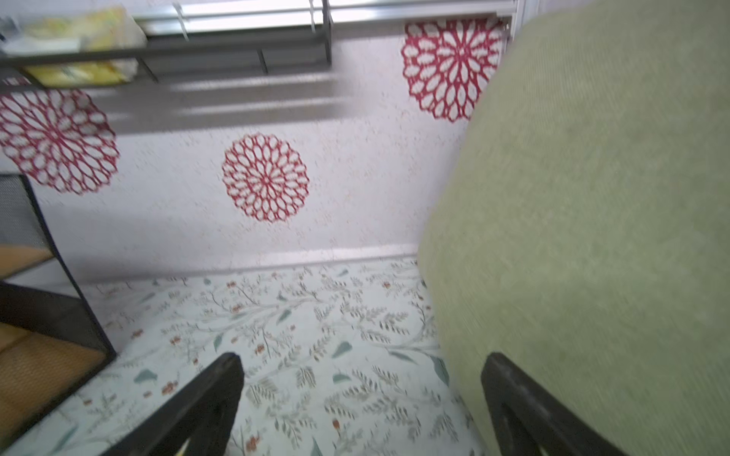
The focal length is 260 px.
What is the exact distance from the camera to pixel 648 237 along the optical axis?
134mm

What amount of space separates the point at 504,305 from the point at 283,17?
0.463m

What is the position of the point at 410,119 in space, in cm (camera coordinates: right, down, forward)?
(9.2, -18.5, 48.6)

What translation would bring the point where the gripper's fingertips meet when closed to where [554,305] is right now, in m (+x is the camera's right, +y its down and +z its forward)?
(0.125, 0.000, 0.072)

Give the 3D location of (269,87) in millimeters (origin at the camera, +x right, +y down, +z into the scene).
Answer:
(-165, -226, 455)

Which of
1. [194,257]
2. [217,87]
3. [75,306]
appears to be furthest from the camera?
[194,257]

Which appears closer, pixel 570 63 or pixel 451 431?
pixel 570 63

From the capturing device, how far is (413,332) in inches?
14.58

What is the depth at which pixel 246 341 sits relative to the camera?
1.231 ft

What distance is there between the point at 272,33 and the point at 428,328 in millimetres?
480

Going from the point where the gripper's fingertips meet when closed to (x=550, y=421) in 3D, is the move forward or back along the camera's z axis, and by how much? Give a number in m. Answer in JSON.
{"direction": "back", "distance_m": 0.031}

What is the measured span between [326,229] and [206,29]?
37.5 centimetres

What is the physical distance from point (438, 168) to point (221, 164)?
1.434 ft

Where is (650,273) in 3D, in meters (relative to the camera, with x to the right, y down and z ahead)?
(0.148, 0.024, 0.131)

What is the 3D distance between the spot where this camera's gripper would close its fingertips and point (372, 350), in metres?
0.278

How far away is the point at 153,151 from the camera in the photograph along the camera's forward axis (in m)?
0.487

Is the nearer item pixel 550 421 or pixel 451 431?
pixel 550 421

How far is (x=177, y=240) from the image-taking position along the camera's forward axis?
560 millimetres

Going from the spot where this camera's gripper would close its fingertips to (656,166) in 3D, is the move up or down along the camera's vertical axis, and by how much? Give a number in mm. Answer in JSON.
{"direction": "up", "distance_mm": 79}

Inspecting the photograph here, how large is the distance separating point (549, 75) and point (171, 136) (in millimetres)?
582

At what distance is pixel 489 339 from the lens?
21.1 cm

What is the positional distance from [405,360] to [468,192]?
21.5 centimetres

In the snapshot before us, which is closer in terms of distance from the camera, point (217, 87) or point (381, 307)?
point (381, 307)

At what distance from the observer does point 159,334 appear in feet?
1.308

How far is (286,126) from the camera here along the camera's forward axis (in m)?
0.482

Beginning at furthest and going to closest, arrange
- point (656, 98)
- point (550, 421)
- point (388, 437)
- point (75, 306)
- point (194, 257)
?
point (194, 257) > point (75, 306) > point (388, 437) > point (656, 98) > point (550, 421)

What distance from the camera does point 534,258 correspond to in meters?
0.186
